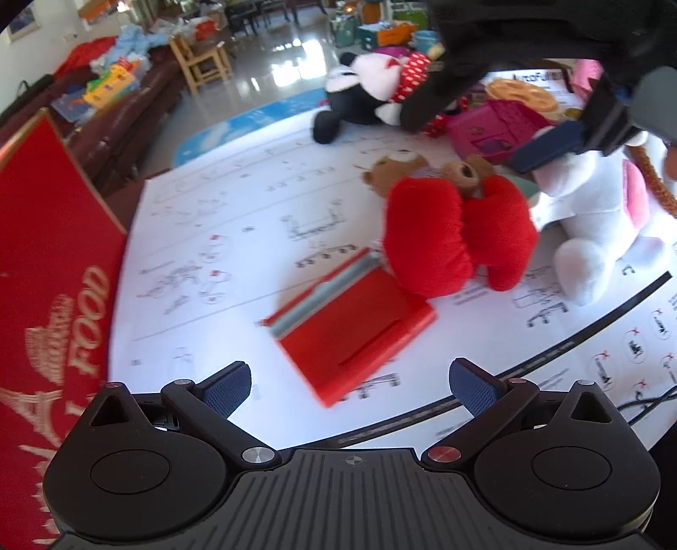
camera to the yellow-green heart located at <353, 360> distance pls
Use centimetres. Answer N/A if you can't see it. N/A
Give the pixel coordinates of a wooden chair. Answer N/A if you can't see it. <203, 59>
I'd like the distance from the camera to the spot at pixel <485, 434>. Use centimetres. The distance between the camera and the spot at pixel <485, 434> comes out to 6.6 centimetres.
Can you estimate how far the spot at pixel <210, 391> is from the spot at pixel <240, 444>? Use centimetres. The spot at pixel <210, 391> lies at a distance from the spot at pixel <240, 444> of about 3.9 centimetres.
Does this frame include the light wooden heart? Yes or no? no
